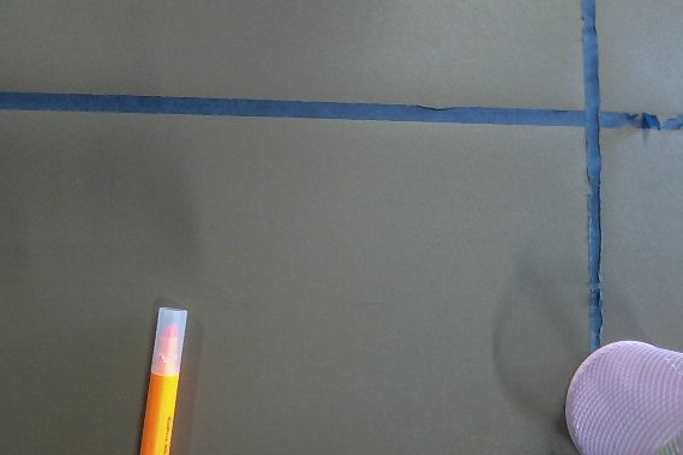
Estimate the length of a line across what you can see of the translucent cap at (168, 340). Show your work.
Physical size: about 3.7 cm
Endpoints: (164, 375), (173, 308)
Apparent size = sqrt((173 - 164)^2 + (375 - 308)^2) = 68 px
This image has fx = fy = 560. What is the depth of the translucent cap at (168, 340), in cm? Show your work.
Depth = focal length * physical size / apparent size = 560 * 3.7 / 68 = 30.5 cm
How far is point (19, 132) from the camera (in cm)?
31.4
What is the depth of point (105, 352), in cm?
31.3
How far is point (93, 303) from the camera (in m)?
0.313
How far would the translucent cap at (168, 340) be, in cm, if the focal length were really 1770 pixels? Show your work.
Depth = focal length * physical size / apparent size = 1770 * 3.7 / 68 = 96.3 cm
